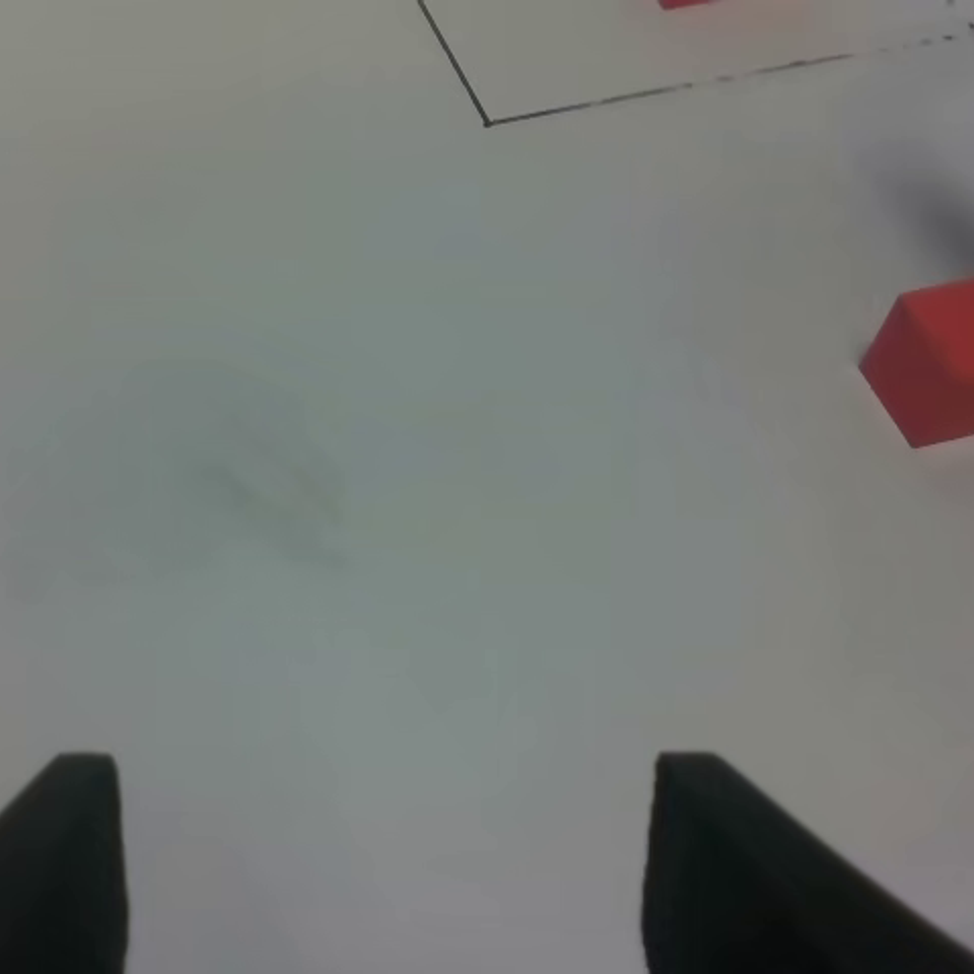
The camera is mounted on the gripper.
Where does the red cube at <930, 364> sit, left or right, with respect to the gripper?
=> right
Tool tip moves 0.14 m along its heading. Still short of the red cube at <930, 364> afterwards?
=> Yes.
